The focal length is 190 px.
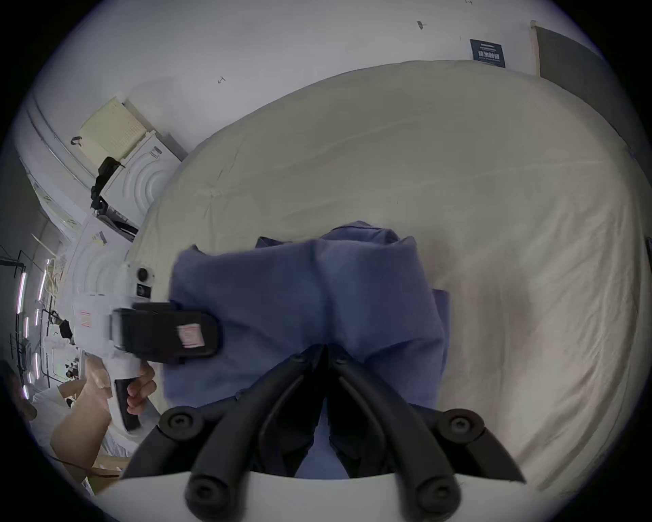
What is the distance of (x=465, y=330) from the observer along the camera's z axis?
0.095 m

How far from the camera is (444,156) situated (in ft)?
0.498

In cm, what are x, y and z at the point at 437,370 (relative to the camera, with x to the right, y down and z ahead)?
(5.8, 5.7, 8.0)

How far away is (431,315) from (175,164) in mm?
1534

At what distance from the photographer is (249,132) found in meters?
0.454

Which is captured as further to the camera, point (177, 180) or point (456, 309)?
point (177, 180)

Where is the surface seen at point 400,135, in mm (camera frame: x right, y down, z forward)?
(88, -150, 188)

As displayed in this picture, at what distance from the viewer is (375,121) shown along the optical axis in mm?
220

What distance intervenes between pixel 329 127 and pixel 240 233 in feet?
0.698

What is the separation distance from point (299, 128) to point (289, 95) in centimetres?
60.4

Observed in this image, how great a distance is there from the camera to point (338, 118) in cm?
26.5

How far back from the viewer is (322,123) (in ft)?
0.900

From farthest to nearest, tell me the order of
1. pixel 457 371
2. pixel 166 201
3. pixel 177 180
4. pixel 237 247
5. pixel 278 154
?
pixel 177 180 > pixel 166 201 > pixel 278 154 > pixel 237 247 > pixel 457 371

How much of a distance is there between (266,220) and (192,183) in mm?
444

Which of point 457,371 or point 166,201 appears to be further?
point 166,201

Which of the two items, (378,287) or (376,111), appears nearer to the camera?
(378,287)

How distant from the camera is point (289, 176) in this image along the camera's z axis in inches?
8.88

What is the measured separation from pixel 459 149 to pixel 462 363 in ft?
0.649

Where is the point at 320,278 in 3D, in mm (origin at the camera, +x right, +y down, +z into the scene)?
(-3, 10, 113)

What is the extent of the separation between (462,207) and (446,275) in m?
0.061

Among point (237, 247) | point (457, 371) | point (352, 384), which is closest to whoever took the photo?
point (352, 384)

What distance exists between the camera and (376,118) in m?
0.224

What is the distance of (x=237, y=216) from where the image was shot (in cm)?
23.5
